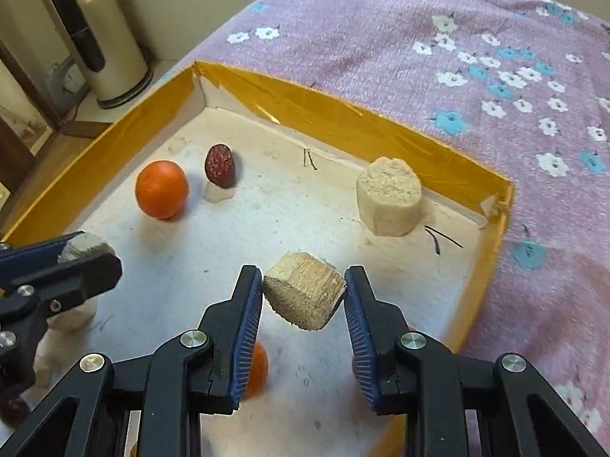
(1) What gripper opening do I need for the tan cut chunk at pixel (x=302, y=288)?
Solution: roughly 0.026 m
(2) What gripper opening do I need for the pale fruit chunk at pixel (x=388, y=186)?
Solution: roughly 0.032 m
(3) hey which is further back, the tan cut chunk at pixel (x=302, y=288) or the pale fruit chunk at pixel (x=388, y=186)
Solution: the pale fruit chunk
